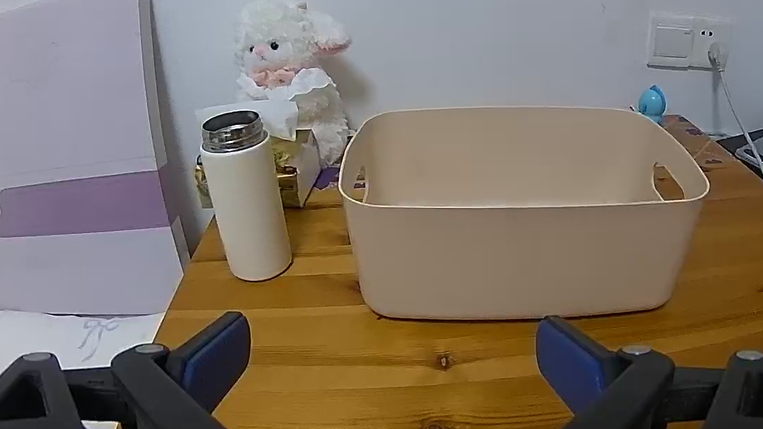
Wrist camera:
A robot reported the lamb toy as the more distant object compared with the white flask. Was that report accurate? -> yes
Is a rightward sweep from the image centre the one that risks meeting the white flask? -> no
A curtain is raised over the photo from its bottom edge. Which of the white flask or the lamb toy gets covered first? -> the white flask
